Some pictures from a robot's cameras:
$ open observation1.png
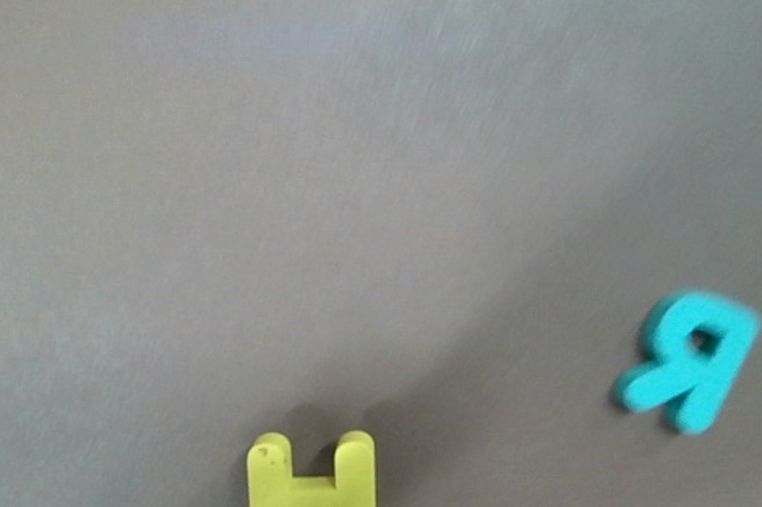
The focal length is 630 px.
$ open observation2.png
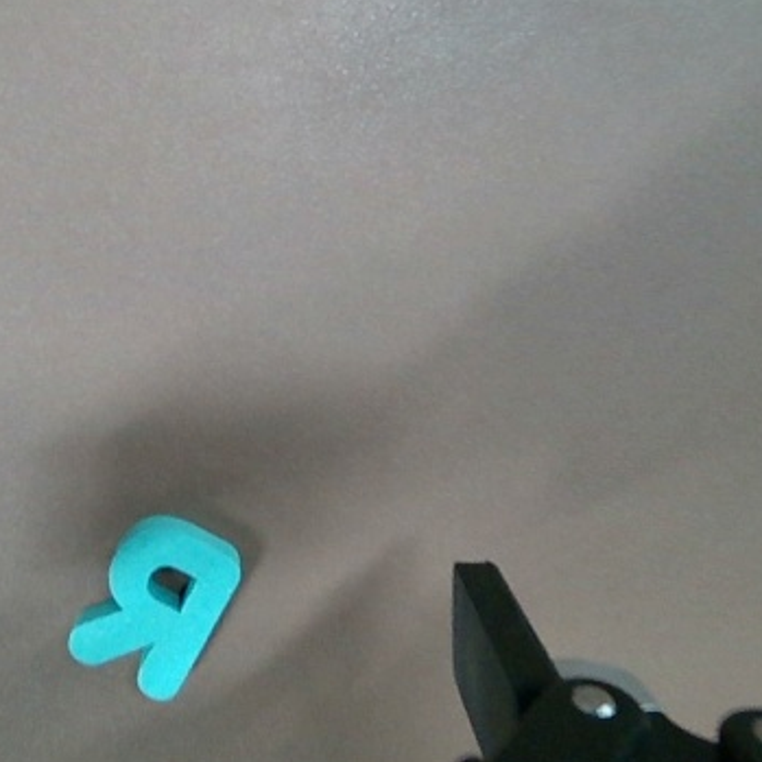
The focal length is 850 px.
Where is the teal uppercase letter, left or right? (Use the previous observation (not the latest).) Right.
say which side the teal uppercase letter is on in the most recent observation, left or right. Left.
